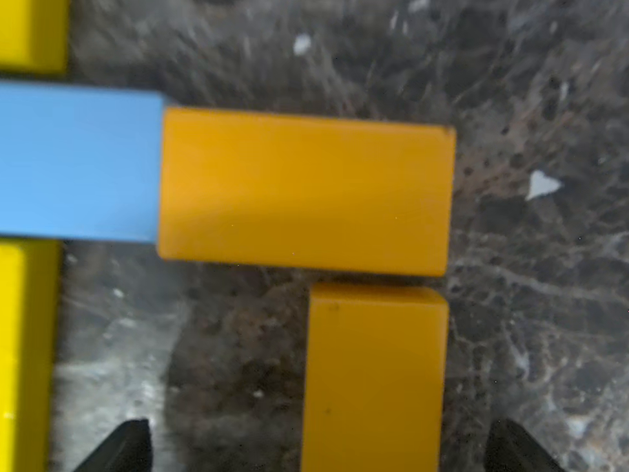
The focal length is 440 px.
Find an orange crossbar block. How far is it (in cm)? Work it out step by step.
Location: (280, 189)
Edge pixels: (161, 182), (450, 202)
Apparent size = √((450 - 161)² + (202 - 182)²) = 290 px
Actual size ≈ 6.0 cm
Distance from the camera = focal length × actual size / apparent size = 440 × 6.0 / 290 = 9.1 cm
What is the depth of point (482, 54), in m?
0.104
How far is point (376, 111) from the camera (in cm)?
10.4
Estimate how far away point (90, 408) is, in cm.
10.6
